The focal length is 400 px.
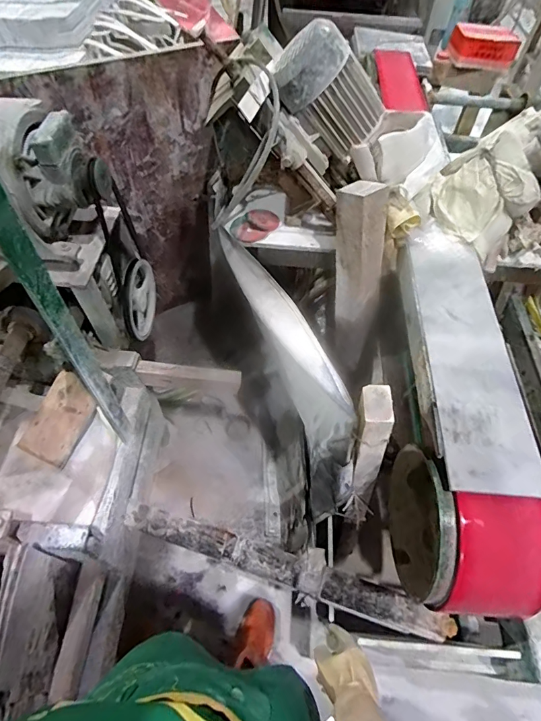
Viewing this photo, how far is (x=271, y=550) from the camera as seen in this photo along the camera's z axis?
942 mm

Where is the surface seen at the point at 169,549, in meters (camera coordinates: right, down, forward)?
(-0.309, 0.582, 1.242)

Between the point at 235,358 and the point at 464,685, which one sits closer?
the point at 464,685

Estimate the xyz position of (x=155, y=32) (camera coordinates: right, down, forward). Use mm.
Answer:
(-447, -1278, 1576)

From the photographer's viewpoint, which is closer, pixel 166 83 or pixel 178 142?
pixel 166 83

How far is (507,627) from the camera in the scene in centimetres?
78.3

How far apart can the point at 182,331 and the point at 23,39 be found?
42.46 inches

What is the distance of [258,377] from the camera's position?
1.504m

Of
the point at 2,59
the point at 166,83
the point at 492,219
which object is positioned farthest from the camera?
the point at 2,59

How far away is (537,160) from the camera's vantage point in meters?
0.911

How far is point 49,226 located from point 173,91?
1.747 feet

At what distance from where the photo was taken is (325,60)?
0.742 m

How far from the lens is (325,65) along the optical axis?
29.39 inches

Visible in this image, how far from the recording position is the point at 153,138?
1117mm

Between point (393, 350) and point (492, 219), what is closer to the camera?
point (492, 219)

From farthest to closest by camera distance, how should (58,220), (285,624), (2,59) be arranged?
(2,59) → (285,624) → (58,220)

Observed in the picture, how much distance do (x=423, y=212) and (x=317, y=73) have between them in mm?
371

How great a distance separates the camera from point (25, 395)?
104.0 cm

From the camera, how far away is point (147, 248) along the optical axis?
4.666ft

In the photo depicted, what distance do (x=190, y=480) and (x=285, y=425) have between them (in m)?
0.374

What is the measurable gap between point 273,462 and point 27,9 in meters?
1.698

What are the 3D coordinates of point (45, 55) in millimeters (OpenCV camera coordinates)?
(-710, -963, 1276)

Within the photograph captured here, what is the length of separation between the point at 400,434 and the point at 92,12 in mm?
1606
